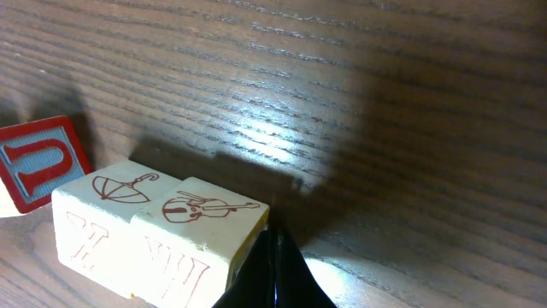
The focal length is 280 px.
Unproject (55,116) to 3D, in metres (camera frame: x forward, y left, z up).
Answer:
(0.108, 0.085, 0.014)

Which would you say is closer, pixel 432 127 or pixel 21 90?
pixel 432 127

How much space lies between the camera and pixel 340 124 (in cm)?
7.8

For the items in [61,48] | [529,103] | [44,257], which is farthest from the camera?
[44,257]

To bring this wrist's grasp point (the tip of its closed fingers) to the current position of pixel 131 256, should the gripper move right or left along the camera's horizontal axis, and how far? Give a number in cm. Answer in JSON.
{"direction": "left", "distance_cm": 4.2}

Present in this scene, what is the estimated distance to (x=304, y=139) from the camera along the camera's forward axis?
0.083 m

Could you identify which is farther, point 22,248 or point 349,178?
point 22,248

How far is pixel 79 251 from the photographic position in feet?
0.300

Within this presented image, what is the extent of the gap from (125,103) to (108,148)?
0.074 feet

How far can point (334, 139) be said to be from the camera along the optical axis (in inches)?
3.14

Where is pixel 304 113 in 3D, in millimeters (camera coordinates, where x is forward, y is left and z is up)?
(81, -10, 11)

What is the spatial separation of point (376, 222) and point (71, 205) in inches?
3.70

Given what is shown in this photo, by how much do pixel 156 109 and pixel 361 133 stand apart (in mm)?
69

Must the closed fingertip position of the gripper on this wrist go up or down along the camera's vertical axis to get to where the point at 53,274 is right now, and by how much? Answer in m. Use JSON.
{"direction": "down", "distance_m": 0.034}

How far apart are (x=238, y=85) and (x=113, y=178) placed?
0.055 meters

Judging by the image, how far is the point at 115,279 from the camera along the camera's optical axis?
0.296 feet

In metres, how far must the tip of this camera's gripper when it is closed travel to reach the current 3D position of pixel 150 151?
0.058

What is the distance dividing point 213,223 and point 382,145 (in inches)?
2.09

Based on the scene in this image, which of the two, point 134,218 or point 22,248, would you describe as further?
point 22,248

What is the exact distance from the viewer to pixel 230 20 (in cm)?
7.9

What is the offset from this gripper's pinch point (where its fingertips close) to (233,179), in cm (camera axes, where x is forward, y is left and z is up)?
(0.0, 1.3, 2.6)

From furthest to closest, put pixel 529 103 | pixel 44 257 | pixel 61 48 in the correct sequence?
pixel 44 257, pixel 61 48, pixel 529 103

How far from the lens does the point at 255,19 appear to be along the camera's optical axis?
7.7cm

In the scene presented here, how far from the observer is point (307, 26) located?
0.073 meters

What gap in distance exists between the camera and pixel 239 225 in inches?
3.25

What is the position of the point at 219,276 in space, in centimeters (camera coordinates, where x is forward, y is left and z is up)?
(7.4, 1.4, -3.3)

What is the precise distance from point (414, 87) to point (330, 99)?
0.021m
